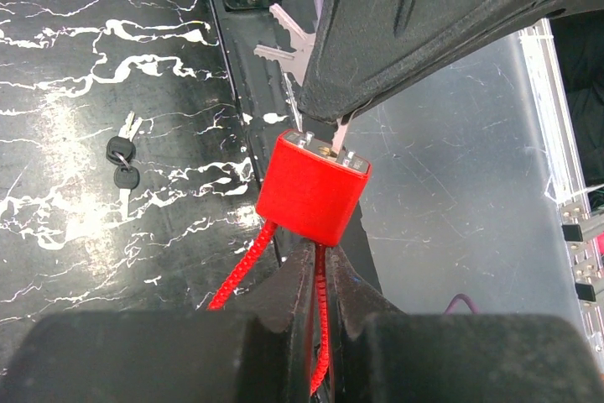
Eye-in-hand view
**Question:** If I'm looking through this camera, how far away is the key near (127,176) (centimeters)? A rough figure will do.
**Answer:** 36 cm.

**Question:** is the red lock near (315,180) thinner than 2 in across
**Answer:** Yes.

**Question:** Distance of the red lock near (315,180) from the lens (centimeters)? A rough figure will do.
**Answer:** 12 cm.

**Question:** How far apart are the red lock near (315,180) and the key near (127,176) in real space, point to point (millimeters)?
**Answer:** 313 mm.

